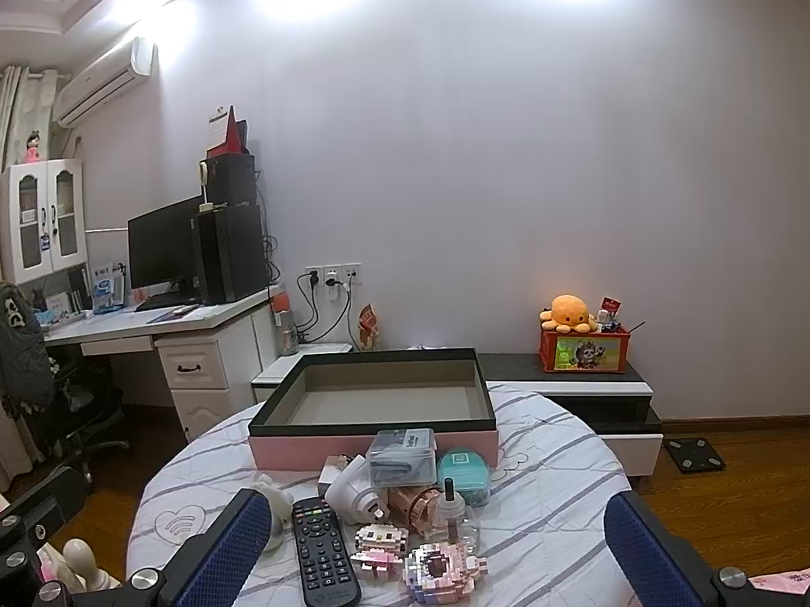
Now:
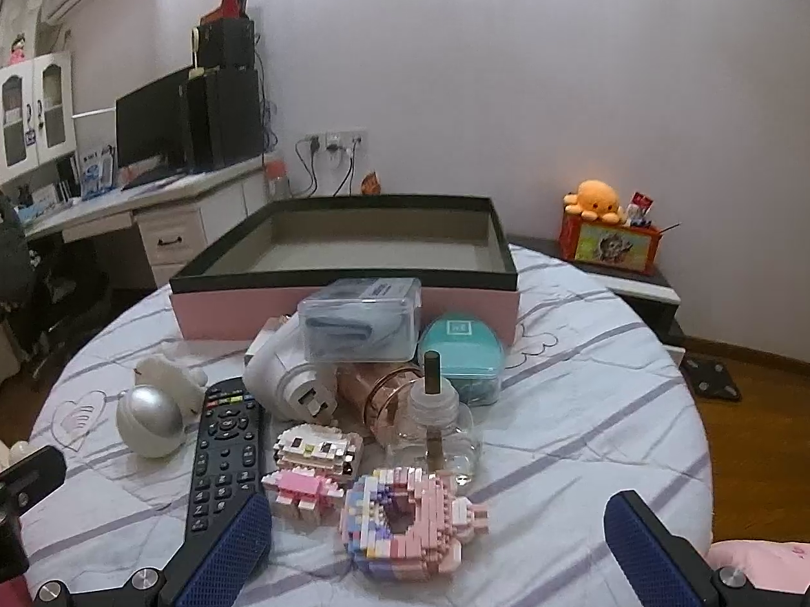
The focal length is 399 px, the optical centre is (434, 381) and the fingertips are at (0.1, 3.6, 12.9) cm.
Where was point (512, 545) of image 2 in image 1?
[502, 581]
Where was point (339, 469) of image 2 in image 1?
[398, 547]
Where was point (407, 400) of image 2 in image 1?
[435, 505]
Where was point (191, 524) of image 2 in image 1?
[307, 586]
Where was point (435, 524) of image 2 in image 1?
[458, 569]
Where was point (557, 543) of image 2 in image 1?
[529, 578]
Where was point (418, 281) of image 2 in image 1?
[431, 430]
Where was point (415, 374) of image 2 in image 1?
[437, 491]
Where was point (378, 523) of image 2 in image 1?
[426, 572]
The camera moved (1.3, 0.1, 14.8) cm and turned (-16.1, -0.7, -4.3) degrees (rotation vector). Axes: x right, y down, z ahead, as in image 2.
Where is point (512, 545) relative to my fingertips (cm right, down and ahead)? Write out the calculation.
Match in image 1: (502, 581)
Lens distortion: too large to triangulate
Depth by eye ≈ 17.2 cm
Right of the camera ≈ 3.6 cm
Down from the camera ≈ 7.6 cm
From the fingertips = (right, down, depth) - fingertips = (3.6, 7.6, 17.2) - (0.1, 3.6, 12.9) = (3.5, 4.0, 4.3) cm
Between the fingers? no
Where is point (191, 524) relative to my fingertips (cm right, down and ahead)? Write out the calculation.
Match in image 1: (307, 586)
Lens distortion: too large to triangulate
Depth by eye ≈ 16.1 cm
Right of the camera ≈ -12.0 cm
Down from the camera ≈ 7.0 cm
From the fingertips = (right, down, depth) - fingertips = (-12.0, 7.0, 16.1) - (0.1, 3.6, 12.9) = (-12.1, 3.4, 3.2) cm
Between the fingers? no
